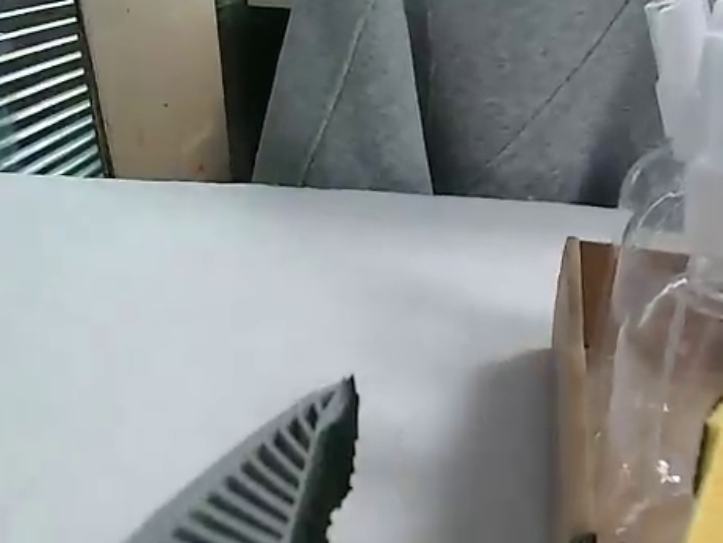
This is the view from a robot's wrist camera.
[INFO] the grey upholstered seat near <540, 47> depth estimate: 44.7 cm
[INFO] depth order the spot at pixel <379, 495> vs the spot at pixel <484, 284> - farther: the spot at pixel <484, 284>
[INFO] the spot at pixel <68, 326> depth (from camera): 34.8 cm
